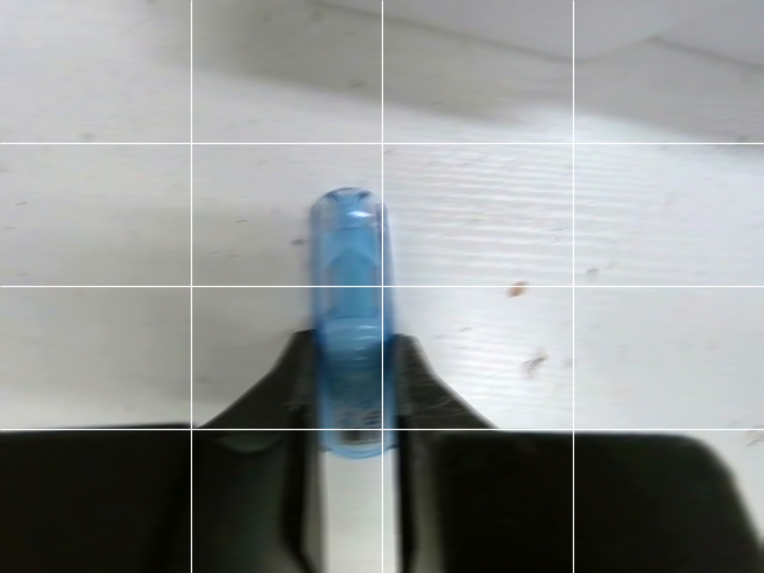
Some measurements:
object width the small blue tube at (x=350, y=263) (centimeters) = 2
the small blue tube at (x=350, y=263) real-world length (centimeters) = 8
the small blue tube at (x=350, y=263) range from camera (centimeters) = 13
